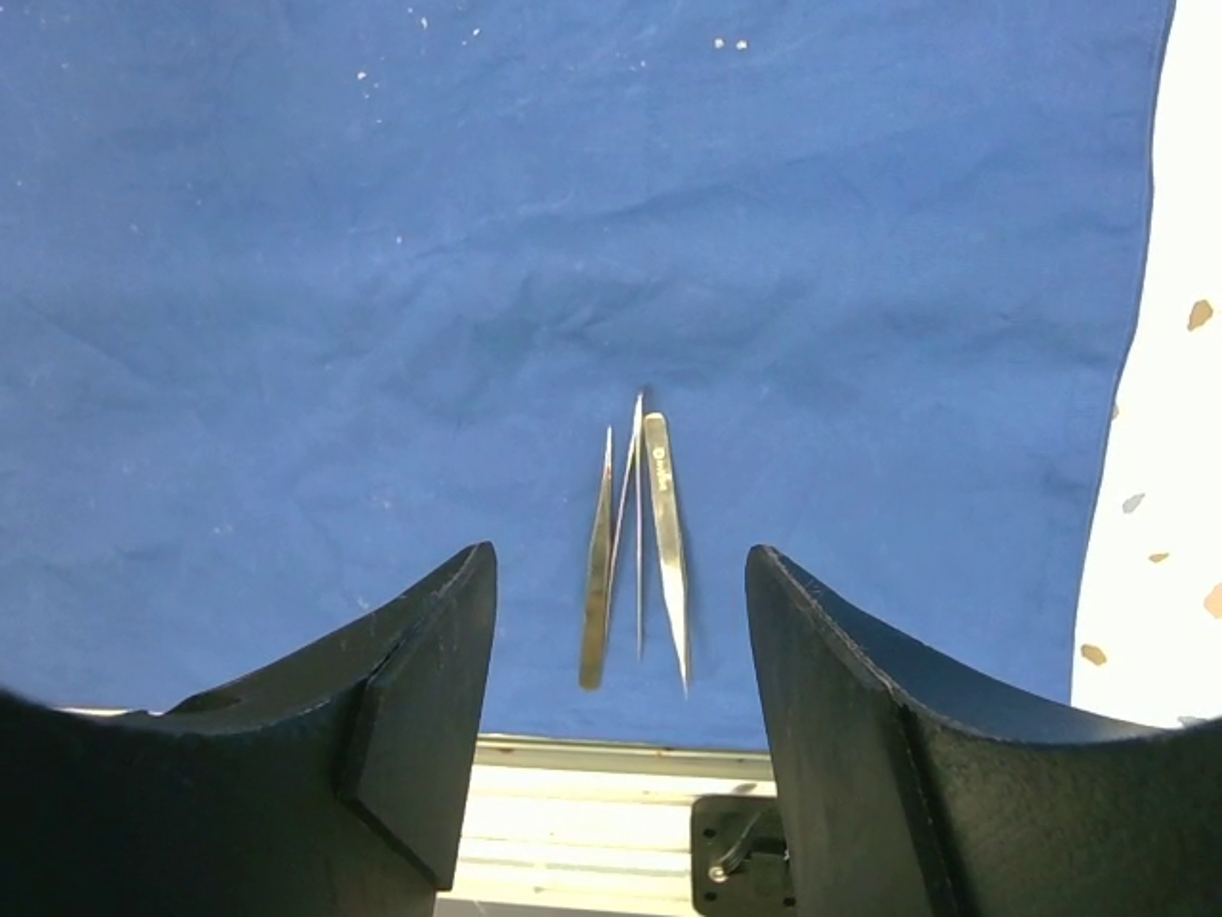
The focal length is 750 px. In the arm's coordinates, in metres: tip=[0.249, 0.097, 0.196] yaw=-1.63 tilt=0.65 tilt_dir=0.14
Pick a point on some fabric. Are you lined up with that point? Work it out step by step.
Fabric: at (350, 266)
Where the gripper would land if lowered vertically: (685, 413)
Offset right in the picture ≈ -0.144 m
Offset up in the picture ≈ 0.063 m
Picture right, in the arm's axes = (cos(yaw), sin(yaw)) = (cos(-1.63), sin(-1.63)) = (-0.059, -0.998)
Picture up, in the arm's axes = (-sin(yaw), cos(yaw)) = (0.998, -0.059)
Move = offset right × picture right + offset up × picture up = -0.144 × (-0.059, -0.998) + 0.063 × (0.998, -0.059) = (0.071, 0.140) m
Goal = tip + move = (0.249, 0.097) + (0.071, 0.140) = (0.320, 0.237) m
Length of the move = √(0.071² + 0.140²) = 0.157 m
Lined up (within 0.02 m)? 0.157 ≥ 0.02, so no
